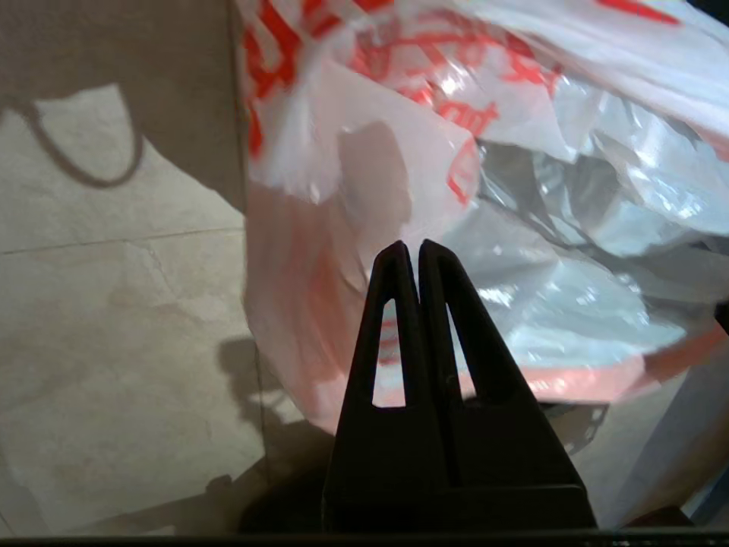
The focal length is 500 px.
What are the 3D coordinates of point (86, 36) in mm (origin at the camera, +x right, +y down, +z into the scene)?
(-198, -169, 354)

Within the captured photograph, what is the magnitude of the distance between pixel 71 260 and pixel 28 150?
0.100 meters

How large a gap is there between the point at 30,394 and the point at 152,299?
6.47 inches

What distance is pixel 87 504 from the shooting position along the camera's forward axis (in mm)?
607

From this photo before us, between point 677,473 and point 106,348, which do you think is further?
point 677,473

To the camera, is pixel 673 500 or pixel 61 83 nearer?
pixel 61 83

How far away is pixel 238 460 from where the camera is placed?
2.122 ft

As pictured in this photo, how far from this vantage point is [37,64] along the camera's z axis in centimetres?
35.4

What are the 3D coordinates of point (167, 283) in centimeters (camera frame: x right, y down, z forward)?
(-19.0, 1.0, 47.8)

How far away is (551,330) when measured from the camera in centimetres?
22.1

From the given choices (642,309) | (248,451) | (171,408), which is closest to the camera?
(642,309)

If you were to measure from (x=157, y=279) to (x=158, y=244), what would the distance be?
0.040 m

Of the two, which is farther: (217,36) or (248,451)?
(248,451)

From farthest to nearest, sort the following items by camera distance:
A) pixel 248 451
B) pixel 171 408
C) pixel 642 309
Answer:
1. pixel 248 451
2. pixel 171 408
3. pixel 642 309

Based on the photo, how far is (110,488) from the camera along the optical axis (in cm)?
60.3

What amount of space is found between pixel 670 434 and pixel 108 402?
106.8 centimetres

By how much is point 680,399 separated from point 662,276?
2.950 feet

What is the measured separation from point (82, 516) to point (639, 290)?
68.5 centimetres

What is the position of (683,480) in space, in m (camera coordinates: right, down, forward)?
(0.787, 0.511, 1.195)

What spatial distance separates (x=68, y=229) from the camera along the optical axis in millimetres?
423

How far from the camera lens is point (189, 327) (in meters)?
0.513

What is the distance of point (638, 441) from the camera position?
39.66 inches

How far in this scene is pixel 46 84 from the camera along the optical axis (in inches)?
14.25
